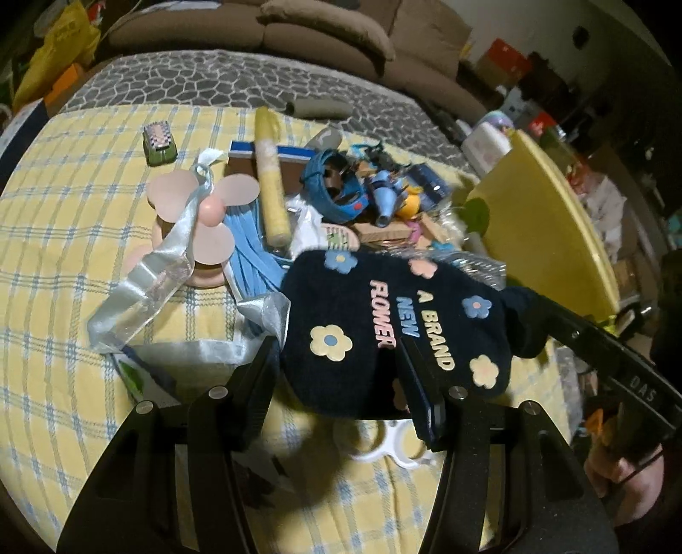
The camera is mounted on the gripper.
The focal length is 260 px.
distance from camera to the spot at pixel (449, 388) (mm) = 76
the navy flowered sock near (384, 324) camera range (mm) = 140
the spot at pixel (406, 264) depth (mm) = 177
which nearer the spot at pixel (133, 143) vs the spot at pixel (117, 272) = spot at pixel (117, 272)
camera depth of the spot at pixel (416, 313) (mm) = 151
depth of the spot at pixel (263, 235) (mm) = 162
